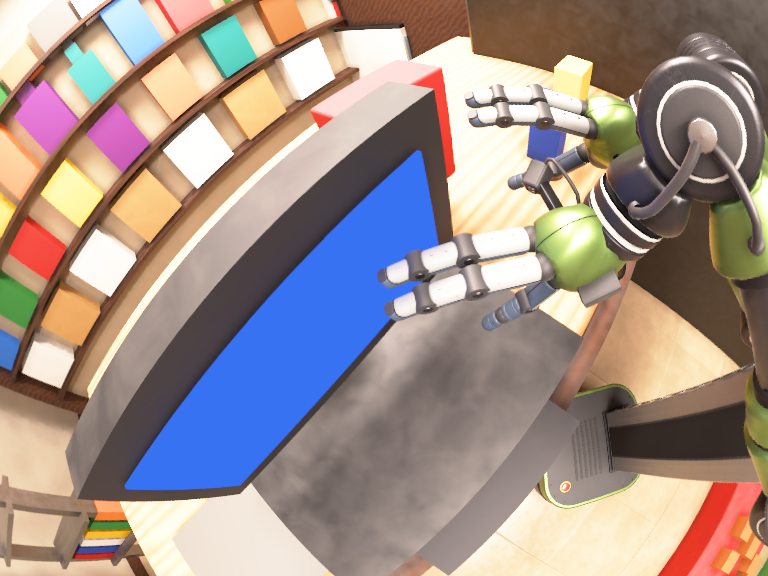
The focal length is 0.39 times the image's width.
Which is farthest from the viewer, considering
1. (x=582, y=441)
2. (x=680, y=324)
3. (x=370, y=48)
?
(x=370, y=48)

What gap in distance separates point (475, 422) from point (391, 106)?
12.79 inches

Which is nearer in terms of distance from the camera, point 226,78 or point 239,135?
point 226,78

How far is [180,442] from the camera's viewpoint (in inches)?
5.64

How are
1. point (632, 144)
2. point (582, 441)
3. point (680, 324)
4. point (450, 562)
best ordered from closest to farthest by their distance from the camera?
point (632, 144) → point (450, 562) → point (582, 441) → point (680, 324)

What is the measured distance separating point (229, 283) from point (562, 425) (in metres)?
0.450

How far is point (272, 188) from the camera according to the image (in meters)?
0.147

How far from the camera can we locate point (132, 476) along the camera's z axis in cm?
12.0

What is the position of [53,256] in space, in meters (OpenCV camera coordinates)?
(-2.132, -0.203, 1.102)

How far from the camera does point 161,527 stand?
44.4cm

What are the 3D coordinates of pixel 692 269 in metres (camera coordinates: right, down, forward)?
(1.521, -0.091, 0.936)

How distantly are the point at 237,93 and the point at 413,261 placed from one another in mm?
2158

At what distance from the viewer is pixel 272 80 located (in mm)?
1808

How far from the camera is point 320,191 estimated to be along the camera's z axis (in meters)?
0.145

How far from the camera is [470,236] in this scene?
193 millimetres

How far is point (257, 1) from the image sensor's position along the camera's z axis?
129.5cm

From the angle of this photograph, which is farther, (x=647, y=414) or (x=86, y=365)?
(x=86, y=365)

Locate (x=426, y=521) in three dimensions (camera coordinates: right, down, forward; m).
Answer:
(0.049, 0.269, 0.275)

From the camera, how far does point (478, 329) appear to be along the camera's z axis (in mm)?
368

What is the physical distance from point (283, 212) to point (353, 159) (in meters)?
0.047

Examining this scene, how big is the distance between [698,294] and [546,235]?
68.64 inches

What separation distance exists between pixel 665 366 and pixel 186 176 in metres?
3.151
